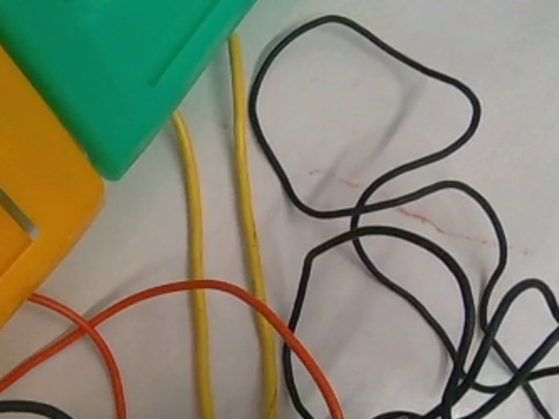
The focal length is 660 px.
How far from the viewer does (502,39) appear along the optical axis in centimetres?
19.4

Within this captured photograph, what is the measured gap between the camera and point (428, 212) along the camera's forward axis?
0.556ft

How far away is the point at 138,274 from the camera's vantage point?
0.476 feet

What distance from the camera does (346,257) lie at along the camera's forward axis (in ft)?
0.523

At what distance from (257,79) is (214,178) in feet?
0.096

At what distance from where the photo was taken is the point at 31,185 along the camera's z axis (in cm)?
10.5

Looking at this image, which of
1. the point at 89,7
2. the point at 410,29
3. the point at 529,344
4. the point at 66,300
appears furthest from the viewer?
the point at 410,29

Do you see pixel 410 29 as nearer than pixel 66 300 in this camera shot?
No

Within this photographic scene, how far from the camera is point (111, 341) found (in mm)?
139

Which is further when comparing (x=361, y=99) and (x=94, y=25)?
(x=361, y=99)

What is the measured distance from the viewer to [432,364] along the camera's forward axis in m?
0.156

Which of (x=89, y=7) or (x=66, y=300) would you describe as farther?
(x=66, y=300)

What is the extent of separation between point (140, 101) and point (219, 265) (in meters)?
0.047

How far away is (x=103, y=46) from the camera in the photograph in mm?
109

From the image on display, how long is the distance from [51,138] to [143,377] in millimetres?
58

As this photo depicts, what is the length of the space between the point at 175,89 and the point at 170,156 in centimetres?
3.5

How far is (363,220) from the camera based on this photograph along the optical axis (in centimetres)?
16.5

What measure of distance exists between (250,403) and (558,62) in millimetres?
132

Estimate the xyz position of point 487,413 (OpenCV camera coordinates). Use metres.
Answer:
(0.049, 0.048, 0.155)

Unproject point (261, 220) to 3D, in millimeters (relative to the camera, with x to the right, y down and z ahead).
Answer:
(-5, 3, 157)

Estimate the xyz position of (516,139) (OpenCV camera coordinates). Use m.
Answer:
(0.063, -0.018, 0.184)

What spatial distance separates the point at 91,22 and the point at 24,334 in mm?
67

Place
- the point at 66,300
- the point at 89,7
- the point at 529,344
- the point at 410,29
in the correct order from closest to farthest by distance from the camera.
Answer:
the point at 89,7, the point at 66,300, the point at 529,344, the point at 410,29
